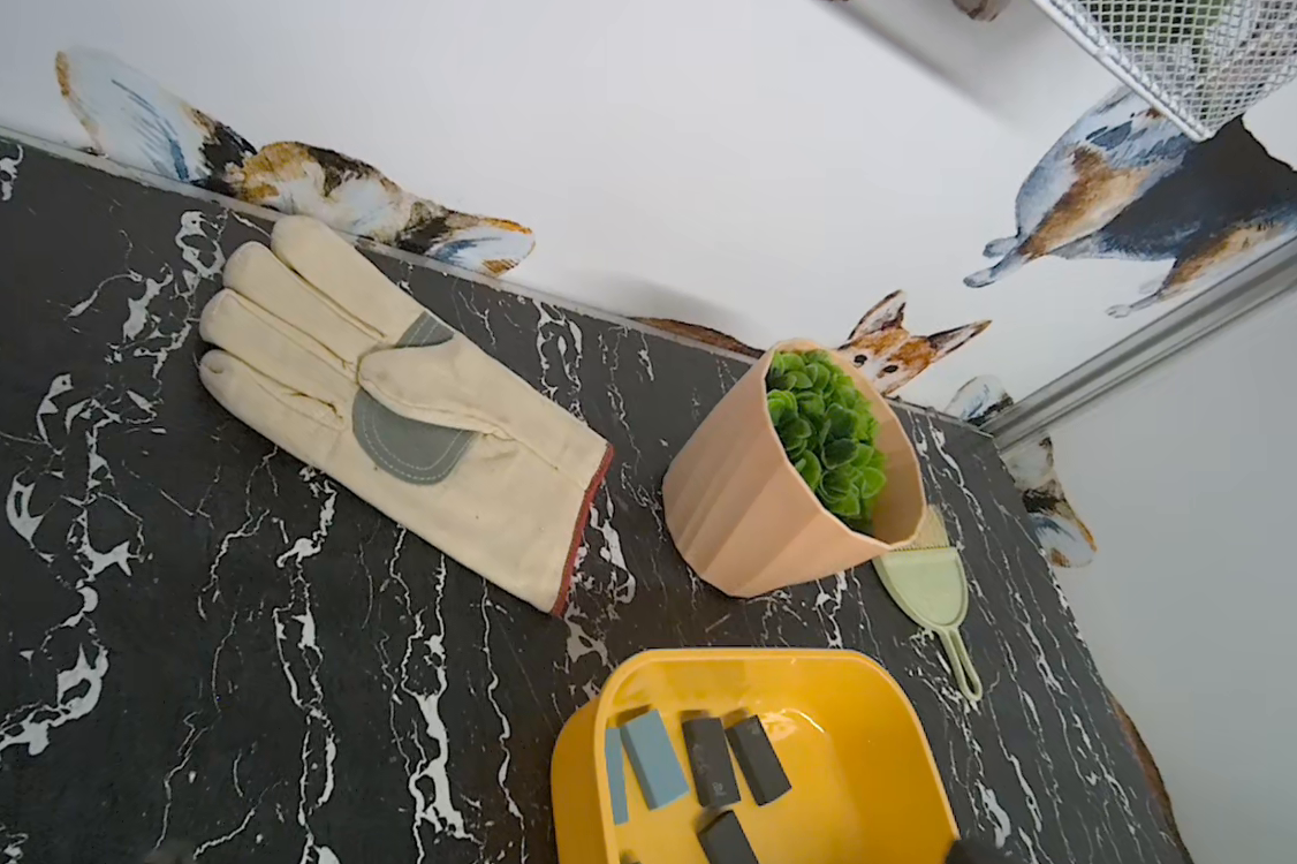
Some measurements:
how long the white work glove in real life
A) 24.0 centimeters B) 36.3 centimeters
A)
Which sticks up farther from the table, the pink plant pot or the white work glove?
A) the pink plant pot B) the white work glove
A)
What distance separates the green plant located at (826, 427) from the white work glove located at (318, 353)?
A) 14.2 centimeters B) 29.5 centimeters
B)
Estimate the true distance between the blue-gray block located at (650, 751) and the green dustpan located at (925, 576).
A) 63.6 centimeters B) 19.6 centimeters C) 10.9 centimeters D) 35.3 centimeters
D)
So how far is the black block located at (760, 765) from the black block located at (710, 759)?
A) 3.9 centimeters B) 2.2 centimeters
A)
